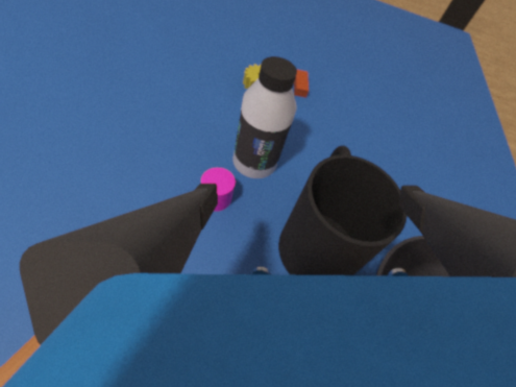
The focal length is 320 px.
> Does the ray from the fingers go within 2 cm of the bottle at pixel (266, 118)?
no
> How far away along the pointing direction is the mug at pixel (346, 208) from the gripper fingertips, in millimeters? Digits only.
122
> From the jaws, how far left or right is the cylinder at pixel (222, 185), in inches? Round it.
left 3
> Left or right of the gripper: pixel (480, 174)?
right
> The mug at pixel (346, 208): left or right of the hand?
right
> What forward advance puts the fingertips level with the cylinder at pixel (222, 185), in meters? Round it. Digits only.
0.11
